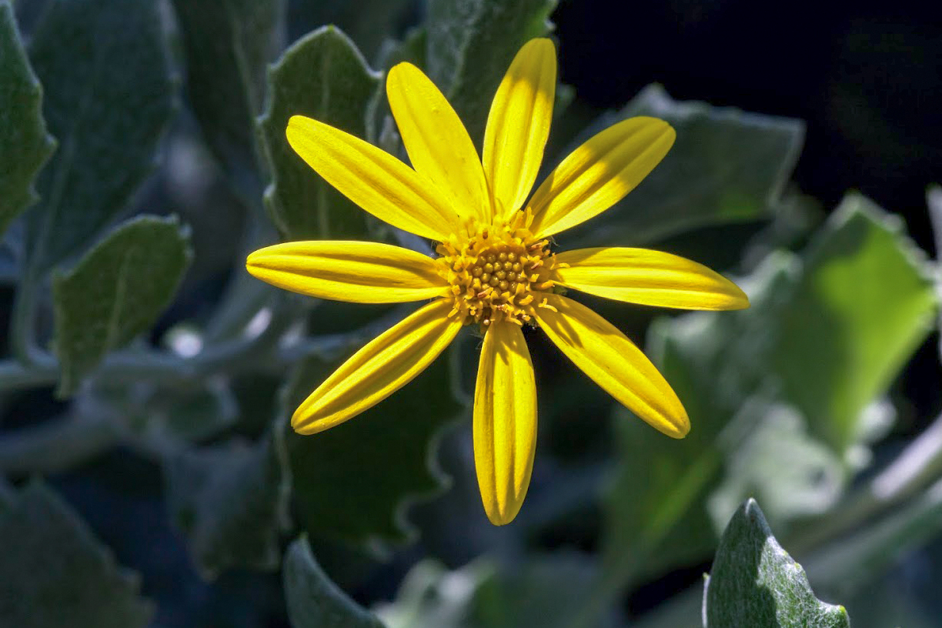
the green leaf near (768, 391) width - 0.9 inches
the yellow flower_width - 1.4 inches
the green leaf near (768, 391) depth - 6.3 inches
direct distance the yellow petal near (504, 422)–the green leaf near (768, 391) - 2.2 inches
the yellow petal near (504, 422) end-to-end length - 0.5 inches
